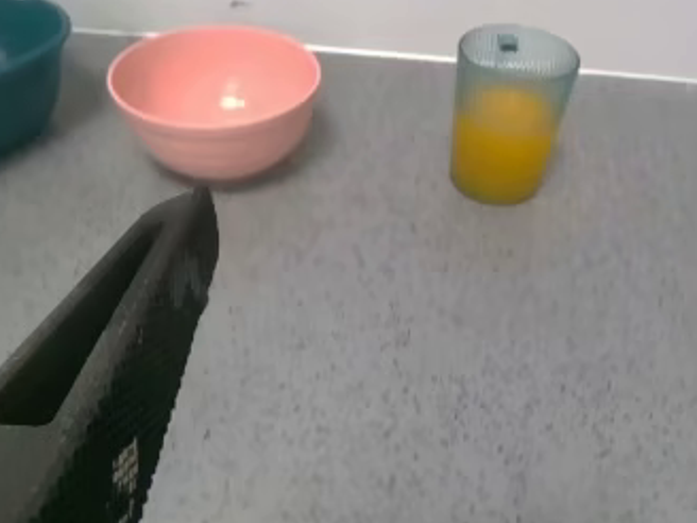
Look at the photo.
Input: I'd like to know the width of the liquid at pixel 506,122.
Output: That'd be about 7.1 cm.
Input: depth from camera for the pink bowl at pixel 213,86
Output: Its depth is about 55.5 cm.
